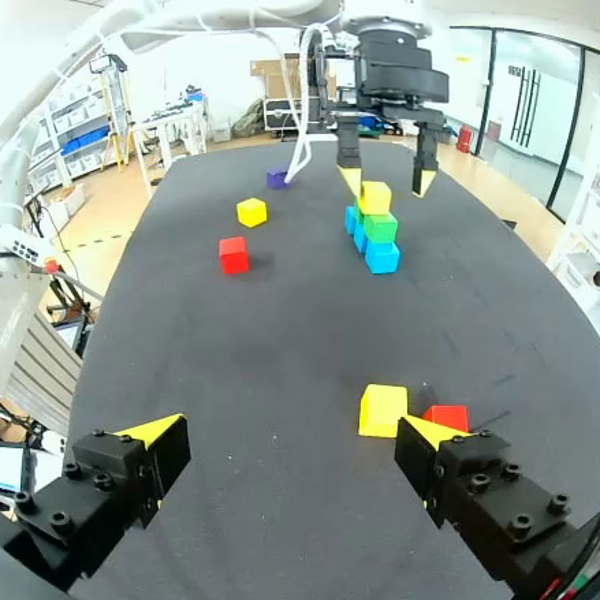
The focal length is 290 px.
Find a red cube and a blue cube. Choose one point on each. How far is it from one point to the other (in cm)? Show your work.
Red cube: at (231, 249), depth ≈ 31.4 cm
Blue cube: at (383, 256), depth ≈ 31.3 cm
Gap across the image ≈ 17.1 cm
Depth gap = 31.4 - 31.3 = 0.1 cm
Straight-line distance = sqrt(gap across the image^2 + depth gap^2) = sqrt(17.1^2 + 0.1^2) = 17.1 cm
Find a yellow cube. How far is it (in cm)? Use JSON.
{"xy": [383, 402], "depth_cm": 19.3}
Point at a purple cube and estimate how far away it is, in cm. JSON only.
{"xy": [274, 176], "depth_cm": 47.4}
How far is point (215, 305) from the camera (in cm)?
29.7
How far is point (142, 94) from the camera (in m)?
2.617
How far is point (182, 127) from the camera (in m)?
3.142
